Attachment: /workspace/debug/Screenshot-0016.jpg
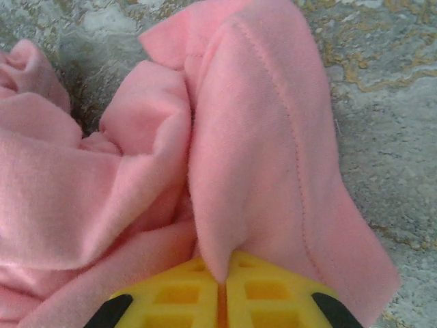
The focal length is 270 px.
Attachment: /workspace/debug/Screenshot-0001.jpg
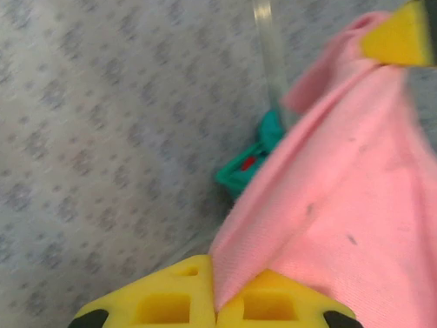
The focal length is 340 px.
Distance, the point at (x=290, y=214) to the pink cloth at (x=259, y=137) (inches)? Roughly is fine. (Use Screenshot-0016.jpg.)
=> Roughly 1 inch.
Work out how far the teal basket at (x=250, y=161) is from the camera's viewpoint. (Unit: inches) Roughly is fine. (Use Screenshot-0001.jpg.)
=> Depth: 35 inches.
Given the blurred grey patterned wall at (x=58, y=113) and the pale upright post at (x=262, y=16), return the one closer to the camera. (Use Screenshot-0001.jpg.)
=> The blurred grey patterned wall sits closer.
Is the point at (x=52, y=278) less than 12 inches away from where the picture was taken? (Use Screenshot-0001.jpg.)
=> No
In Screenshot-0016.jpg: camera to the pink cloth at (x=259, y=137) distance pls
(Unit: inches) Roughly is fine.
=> Around 3 inches.
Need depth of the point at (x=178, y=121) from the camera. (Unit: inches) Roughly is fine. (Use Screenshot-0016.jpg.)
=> 3 inches or so.
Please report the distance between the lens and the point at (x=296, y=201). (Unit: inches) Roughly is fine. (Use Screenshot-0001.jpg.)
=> Roughly 4 inches.
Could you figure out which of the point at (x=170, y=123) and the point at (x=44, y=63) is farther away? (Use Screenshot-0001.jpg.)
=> the point at (x=170, y=123)
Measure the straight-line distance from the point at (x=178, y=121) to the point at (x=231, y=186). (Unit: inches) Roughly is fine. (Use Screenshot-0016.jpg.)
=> They're about 1 inch apart.
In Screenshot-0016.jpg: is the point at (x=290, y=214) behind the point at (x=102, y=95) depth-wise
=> No
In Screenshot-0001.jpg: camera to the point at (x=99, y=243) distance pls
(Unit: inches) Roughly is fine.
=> That's 26 inches.
